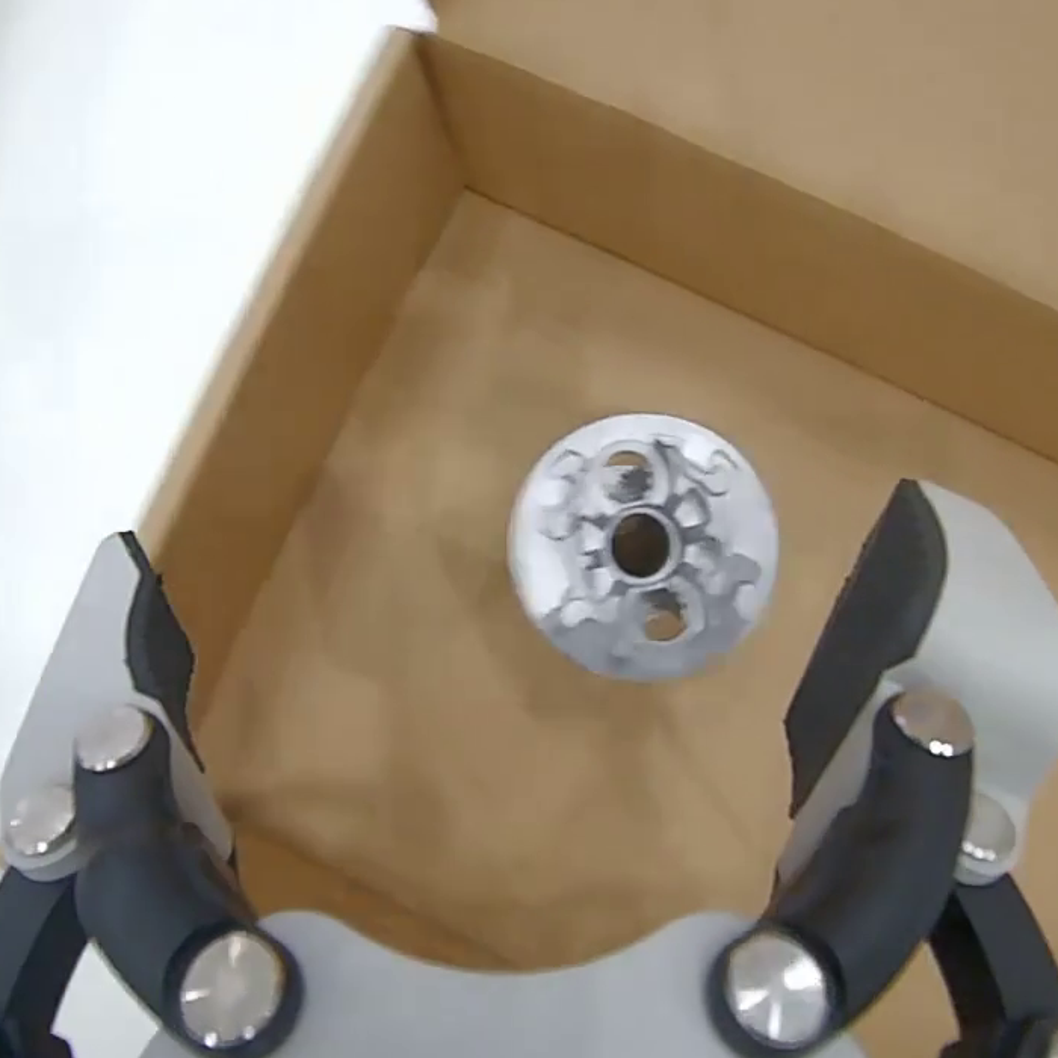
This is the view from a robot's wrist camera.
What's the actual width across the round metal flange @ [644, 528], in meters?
Around 0.061 m, I'd say.
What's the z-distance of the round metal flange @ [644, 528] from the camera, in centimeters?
Around 16.6 cm.
